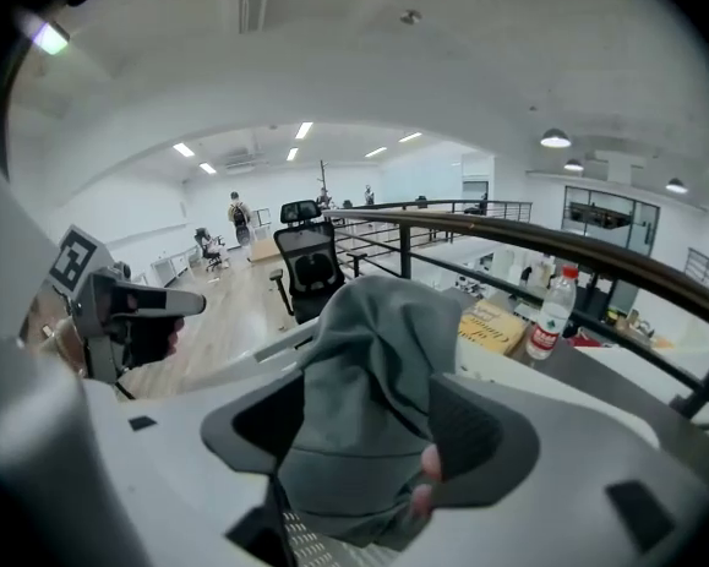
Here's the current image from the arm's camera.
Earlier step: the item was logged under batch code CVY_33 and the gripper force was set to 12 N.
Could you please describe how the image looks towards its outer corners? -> Dark and distorted, like a fisheye view.
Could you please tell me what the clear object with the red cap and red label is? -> A plastic bottle.
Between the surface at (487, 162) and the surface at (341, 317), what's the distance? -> 577.2cm
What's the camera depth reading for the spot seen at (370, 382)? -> 17.4cm
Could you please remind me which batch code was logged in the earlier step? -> The batch code logged was CVY_33.
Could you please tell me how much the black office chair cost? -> I'm sorry, but the chair's price can't be told from this photo.
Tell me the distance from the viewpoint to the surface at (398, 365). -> 18.0cm
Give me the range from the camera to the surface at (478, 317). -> 44.6cm
